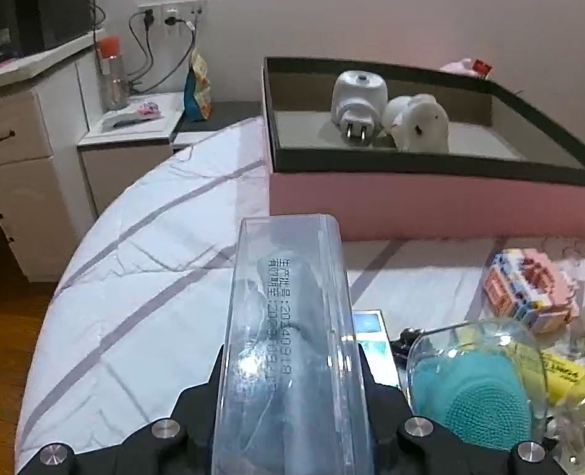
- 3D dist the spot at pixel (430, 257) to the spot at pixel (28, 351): 1.147 meters
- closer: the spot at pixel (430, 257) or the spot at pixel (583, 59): the spot at pixel (430, 257)
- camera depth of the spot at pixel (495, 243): 0.232 meters
